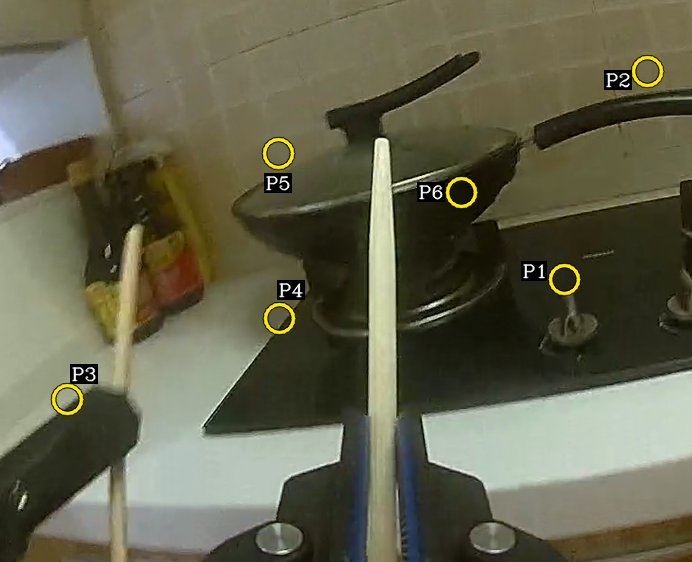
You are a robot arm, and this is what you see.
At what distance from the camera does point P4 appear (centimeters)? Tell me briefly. 69.7 cm.
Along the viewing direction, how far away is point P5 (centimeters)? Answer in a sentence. It's about 89.2 cm away.
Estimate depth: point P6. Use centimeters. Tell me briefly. Estimated at 49.3 cm.
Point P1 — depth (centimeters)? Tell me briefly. Looks like 53.8 cm.
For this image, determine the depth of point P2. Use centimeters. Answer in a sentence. I'd say 70.3 cm.
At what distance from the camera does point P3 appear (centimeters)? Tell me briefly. About 64.2 cm from the camera.
